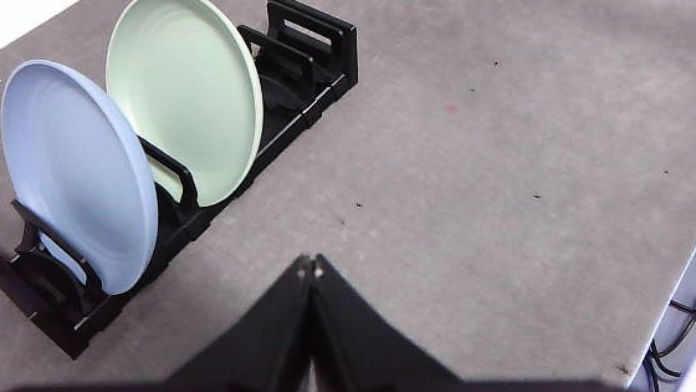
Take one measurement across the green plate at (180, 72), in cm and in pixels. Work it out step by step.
True span ≈ 18.2 cm
Edges: (125, 10), (254, 157)
Span in the image = √((254 - 125)² + (157 - 10)²) = 196 px
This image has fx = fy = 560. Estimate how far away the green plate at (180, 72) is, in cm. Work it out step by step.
Depth = focal length · true span / span in the image = 560 · 18.2 / 196 = 52.0 cm
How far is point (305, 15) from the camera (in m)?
0.607
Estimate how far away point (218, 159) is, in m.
0.526
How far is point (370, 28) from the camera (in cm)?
70.3
